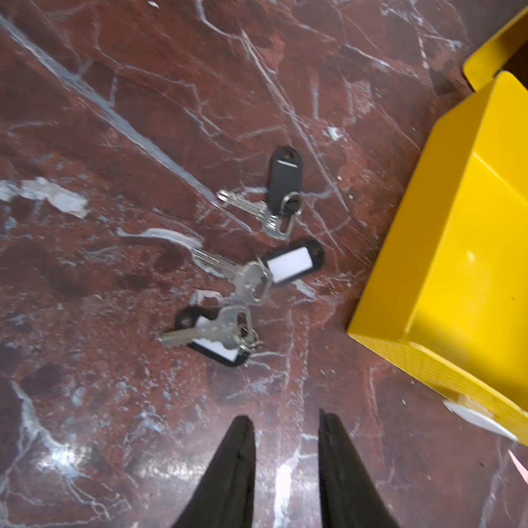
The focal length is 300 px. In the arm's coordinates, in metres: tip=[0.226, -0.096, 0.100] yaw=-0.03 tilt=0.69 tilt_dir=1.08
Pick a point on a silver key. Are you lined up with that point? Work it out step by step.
Silver key: pixel (257, 207)
Going straight down, the gripper lands at: (233, 372)
Error right in the picture ≈ 0.012 m
Error up in the picture ≈ 0.098 m
Picture right, in the arm's axes = (cos(yaw), sin(yaw)) = (cos(-0.03), sin(-0.03)) = (1.000, -0.030)
Picture up, in the arm's axes = (-sin(yaw), cos(yaw)) = (0.030, 1.000)
Move = error right × picture right + error up × picture up = 0.012 × (1.000, -0.030) + 0.098 × (0.030, 1.000) = (0.015, 0.098) m
Target = tip + move = (0.226, -0.096) + (0.015, 0.098) = (0.241, 0.002) m
Length of the move = √(0.015² + 0.098²) = 0.099 m
Lined up (within 0.02 m)? 0.099 ≥ 0.02, so no
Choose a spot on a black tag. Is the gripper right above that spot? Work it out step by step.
Black tag: pixel (286, 162)
Going straight down, the gripper lands at: (233, 372)
Error right in the picture ≈ 0.032 m
Error up in the picture ≈ 0.131 m
Picture right, in the arm's axes = (cos(yaw), sin(yaw)) = (cos(-0.03), sin(-0.03)) = (1.000, -0.030)
Picture up, in the arm's axes = (-sin(yaw), cos(yaw)) = (0.030, 1.000)
Move = error right × picture right + error up × picture up = 0.032 × (1.000, -0.030) + 0.131 × (0.030, 1.000) = (0.036, 0.130) m
Target = tip + move = (0.226, -0.096) + (0.036, 0.130) = (0.262, 0.034) m
Length of the move = √(0.036² + 0.130²) = 0.135 m
Lined up (within 0.02 m)? 0.135 ≥ 0.02, so no
